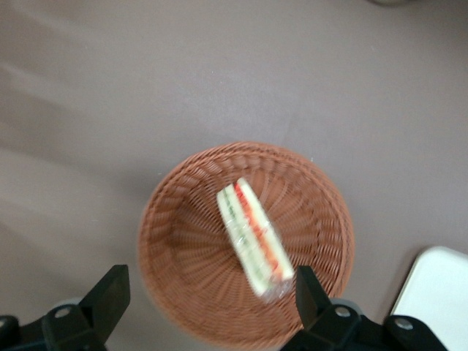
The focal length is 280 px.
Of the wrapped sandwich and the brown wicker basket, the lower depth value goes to the wrapped sandwich.
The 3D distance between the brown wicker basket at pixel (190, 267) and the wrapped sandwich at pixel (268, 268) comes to 158 mm.
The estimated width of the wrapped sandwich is 53 mm.
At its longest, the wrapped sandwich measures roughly 157 mm.
